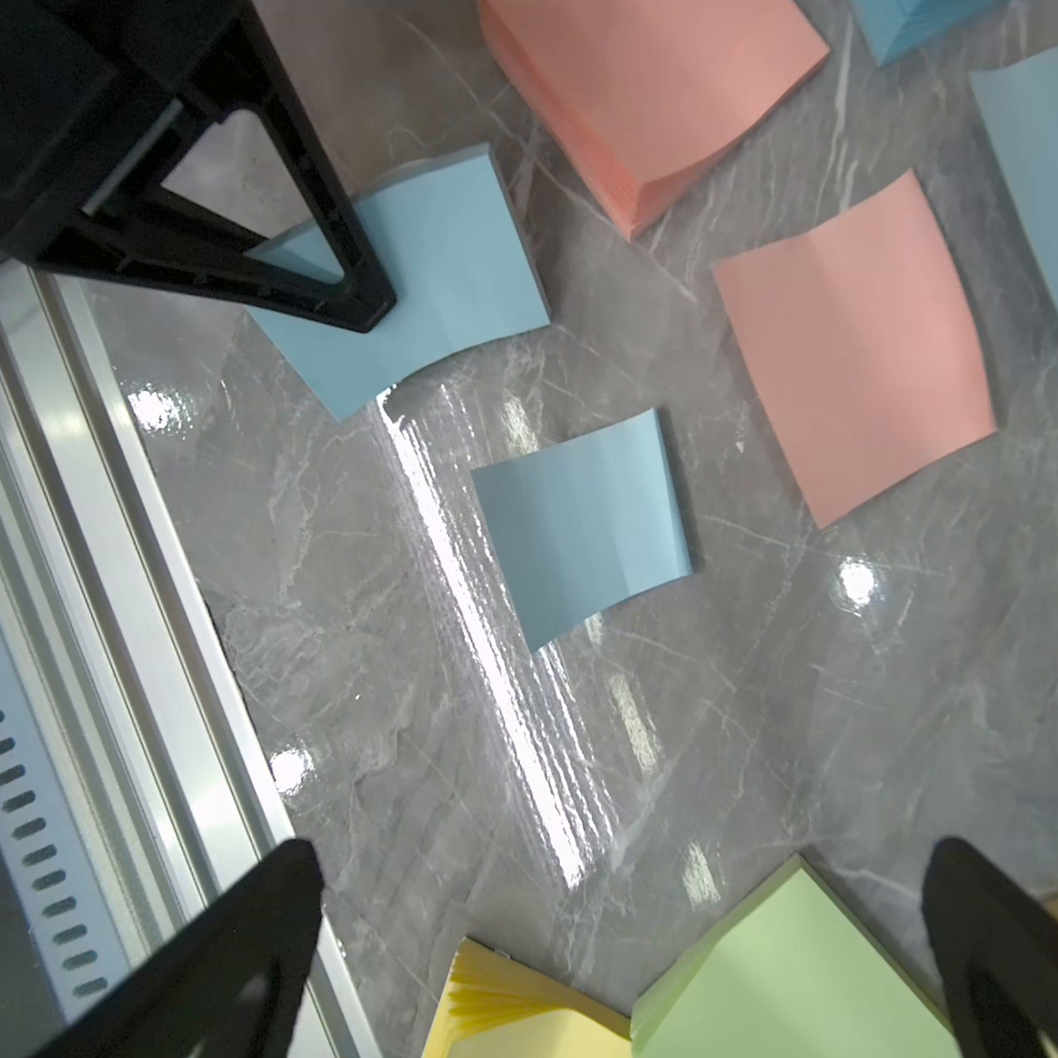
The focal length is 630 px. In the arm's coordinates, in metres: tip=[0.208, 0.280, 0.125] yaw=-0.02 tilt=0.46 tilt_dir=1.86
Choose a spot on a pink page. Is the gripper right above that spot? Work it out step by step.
Pink page: pixel (857, 334)
Going straight down, the gripper lands at: (677, 670)
Error right in the image ≈ 0.054 m
Error up in the image ≈ 0.100 m
Image right, in the arm's axes = (cos(yaw), sin(yaw)) = (cos(-0.02), sin(-0.02)) = (1.000, -0.020)
Image up, in the arm's axes = (-sin(yaw), cos(yaw)) = (0.020, 1.000)
Move = error right × image right + error up × image up = 0.054 × (1.000, -0.020) + 0.100 × (0.020, 1.000) = (0.056, 0.099) m
New position = tip + move = (0.208, 0.280) + (0.056, 0.099) = (0.264, 0.379) m
Distance to move = √(0.056² + 0.099²) = 0.114 m
Lined up (within 0.02 m)? 0.114 ≥ 0.02, so no
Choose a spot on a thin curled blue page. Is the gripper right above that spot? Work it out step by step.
Thin curled blue page: pixel (440, 226)
Going straight down, the gripper lands at: (677, 670)
Error right in the image ≈ -0.064 m
Error up in the image ≈ 0.123 m
Image right, in the arm's axes = (cos(yaw), sin(yaw)) = (cos(-0.02), sin(-0.02)) = (1.000, -0.020)
Image up, in the arm's axes = (-sin(yaw), cos(yaw)) = (0.020, 1.000)
Move = error right × image right + error up × image up = -0.064 × (1.000, -0.020) + 0.123 × (0.020, 1.000) = (-0.062, 0.124) m
New position = tip + move = (0.208, 0.280) + (-0.062, 0.124) = (0.146, 0.404) m
Distance to move = √((-0.062)² + 0.124²) = 0.139 m
Lined up (within 0.02 m)? 0.139 ≥ 0.02, so no
